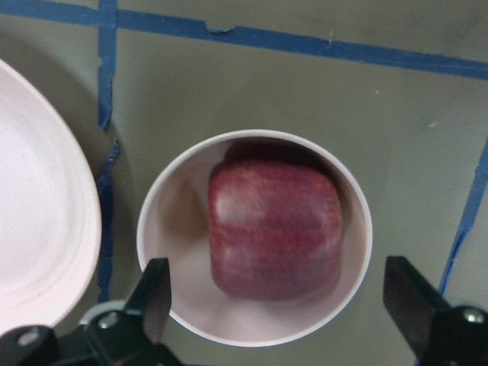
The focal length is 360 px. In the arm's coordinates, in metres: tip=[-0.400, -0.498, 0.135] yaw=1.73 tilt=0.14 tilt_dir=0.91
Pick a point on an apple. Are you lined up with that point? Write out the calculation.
Apple: at (275, 223)
Going straight down, the gripper lands at: (266, 232)
Gap right in the picture ~ 0.006 m
Gap up in the picture ~ 0.004 m
Picture right, in the arm's axes = (cos(yaw), sin(yaw)) = (cos(1.73), sin(1.73)) = (-0.159, 0.987)
Picture up, in the arm's axes = (-sin(yaw), cos(yaw)) = (-0.987, -0.159)
Move = gap right * picture right + gap up * picture up = 0.006 * (-0.159, 0.987) + 0.004 * (-0.987, -0.159) = (-0.005, 0.005) m
New position = tip + move = (-0.400, -0.498) + (-0.005, 0.005) = (-0.405, -0.493) m
Length of the move = sqrt((-0.005)**2 + 0.005**2) = 0.007 m
Lined up (within 0.02 m)? 0.007 < 0.02, so yes
